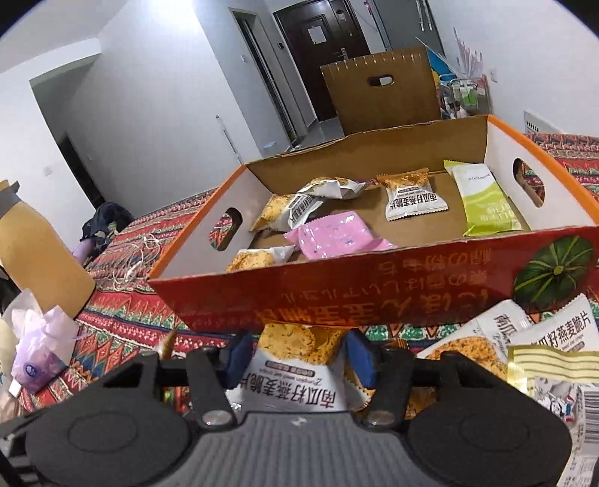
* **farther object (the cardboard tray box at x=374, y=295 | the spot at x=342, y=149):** the spot at x=342, y=149
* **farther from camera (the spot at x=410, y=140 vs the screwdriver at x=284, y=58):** not in the image
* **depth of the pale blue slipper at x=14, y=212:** no pale blue slipper in view
